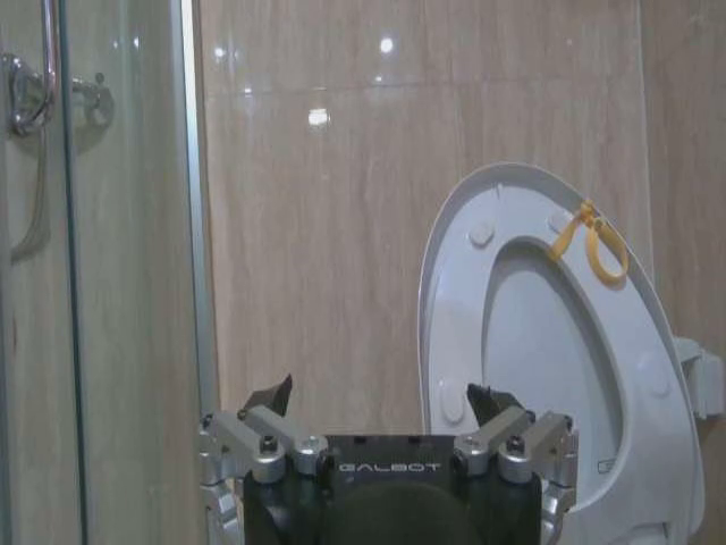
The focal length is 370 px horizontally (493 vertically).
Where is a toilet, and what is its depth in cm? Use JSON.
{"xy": [520, 320], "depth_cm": 60.6}
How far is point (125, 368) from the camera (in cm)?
50.3
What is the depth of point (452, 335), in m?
0.545
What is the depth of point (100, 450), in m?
0.438
